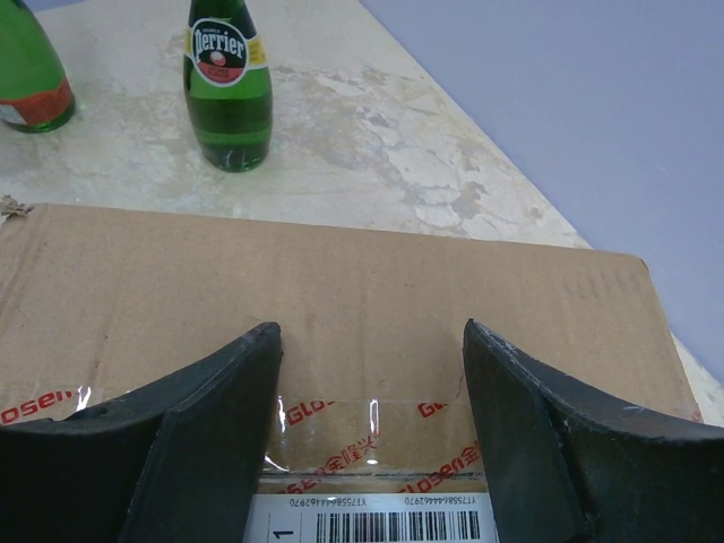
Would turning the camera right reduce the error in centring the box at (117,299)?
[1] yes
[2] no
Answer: [2]
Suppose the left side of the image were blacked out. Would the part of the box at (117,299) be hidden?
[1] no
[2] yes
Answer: [2]
